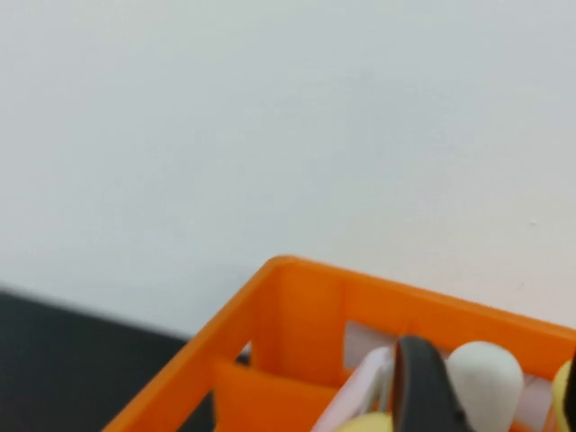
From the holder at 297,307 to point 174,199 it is 13.5 centimetres.
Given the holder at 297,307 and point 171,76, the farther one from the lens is point 171,76.
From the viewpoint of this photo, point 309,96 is 29.3 centimetres away.
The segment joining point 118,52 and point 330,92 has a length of 13.3 centimetres.
